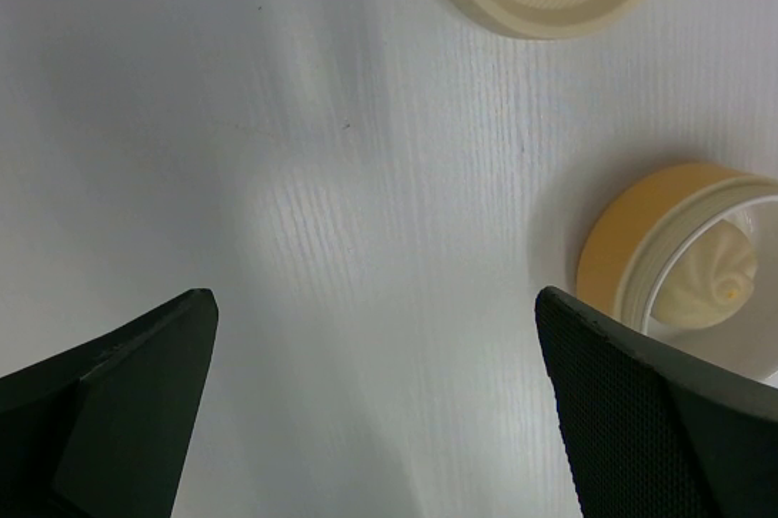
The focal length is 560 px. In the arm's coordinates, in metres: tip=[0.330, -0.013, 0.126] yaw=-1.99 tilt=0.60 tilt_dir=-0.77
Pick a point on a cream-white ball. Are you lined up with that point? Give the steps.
Cream-white ball: at (710, 287)
Going straight down, the gripper lands at: (318, 200)
Error right in the picture ≈ 0.181 m
Error up in the picture ≈ -0.045 m
Picture right, in the arm's axes = (cos(yaw), sin(yaw)) = (cos(-1.99), sin(-1.99)) = (-0.407, -0.913)
Picture up, in the arm's axes = (-sin(yaw), cos(yaw)) = (0.913, -0.407)
Move = error right * picture right + error up * picture up = 0.181 * (-0.407, -0.913) + (-0.045) * (0.913, -0.407) = (-0.115, -0.147) m
Goal = tip + move = (0.330, -0.013) + (-0.115, -0.147) = (0.215, -0.160) m
Distance to move = sqrt((-0.115)^2 + (-0.147)^2) = 0.187 m
Lined up (within 0.02 m)? 0.187 >= 0.02, so no
